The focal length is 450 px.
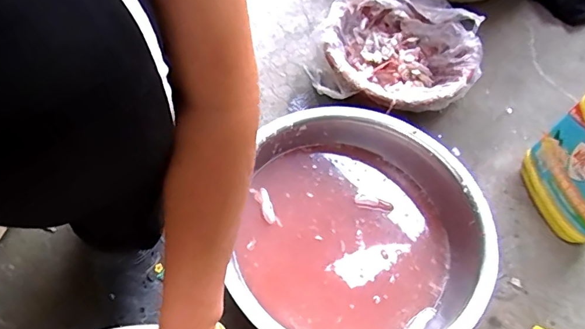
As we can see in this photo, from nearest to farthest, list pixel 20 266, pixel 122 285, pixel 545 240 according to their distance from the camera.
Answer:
pixel 122 285
pixel 20 266
pixel 545 240

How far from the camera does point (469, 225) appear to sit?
56.0 centimetres

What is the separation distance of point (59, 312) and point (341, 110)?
430 mm

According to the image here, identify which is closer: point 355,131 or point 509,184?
point 355,131

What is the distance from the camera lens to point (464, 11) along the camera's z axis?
2.421ft

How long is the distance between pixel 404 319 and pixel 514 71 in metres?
0.527

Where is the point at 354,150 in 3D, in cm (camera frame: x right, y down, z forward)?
(8.4, -1.8, 64.1)

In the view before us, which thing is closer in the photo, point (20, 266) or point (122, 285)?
point (122, 285)

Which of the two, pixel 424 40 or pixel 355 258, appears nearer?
pixel 355 258

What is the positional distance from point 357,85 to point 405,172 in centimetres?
14.0

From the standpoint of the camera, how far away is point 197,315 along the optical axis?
1.165 ft

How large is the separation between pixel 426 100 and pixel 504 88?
225 mm

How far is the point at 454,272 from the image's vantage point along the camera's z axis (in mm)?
562

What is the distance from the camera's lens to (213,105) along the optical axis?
275 mm

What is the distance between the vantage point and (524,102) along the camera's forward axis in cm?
78.2

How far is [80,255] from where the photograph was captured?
1.797 ft

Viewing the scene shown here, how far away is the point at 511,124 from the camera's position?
30.15 inches

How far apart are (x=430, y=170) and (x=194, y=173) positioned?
389 mm

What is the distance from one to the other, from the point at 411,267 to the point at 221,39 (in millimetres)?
414

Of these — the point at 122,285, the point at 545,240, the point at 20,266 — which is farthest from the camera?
the point at 545,240

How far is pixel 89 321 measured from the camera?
0.497 metres

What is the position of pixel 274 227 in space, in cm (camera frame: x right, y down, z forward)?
(-2.4, 7.9, 56.0)

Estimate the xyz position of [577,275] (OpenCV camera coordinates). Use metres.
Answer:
(0.377, 0.149, 0.638)
